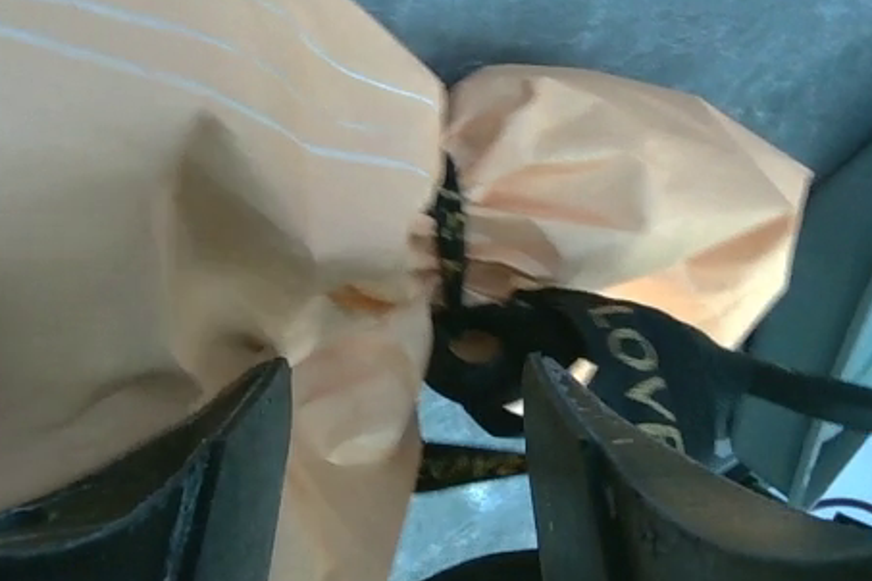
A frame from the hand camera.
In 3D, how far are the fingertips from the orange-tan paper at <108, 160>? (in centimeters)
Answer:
6.8
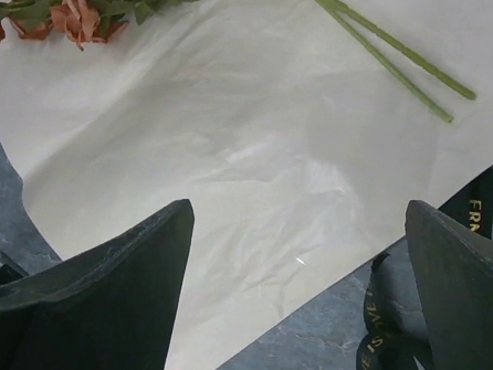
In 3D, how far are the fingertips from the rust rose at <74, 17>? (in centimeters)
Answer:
33.9
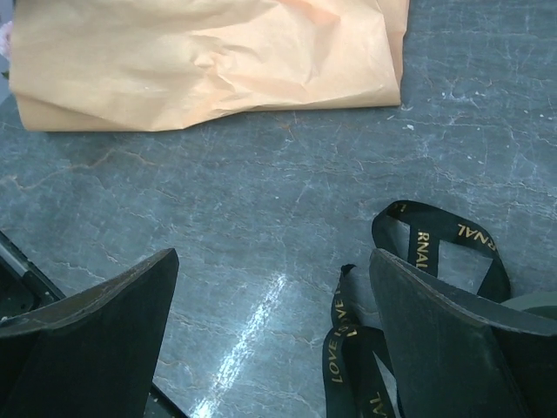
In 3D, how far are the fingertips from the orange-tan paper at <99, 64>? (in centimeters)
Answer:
38.1
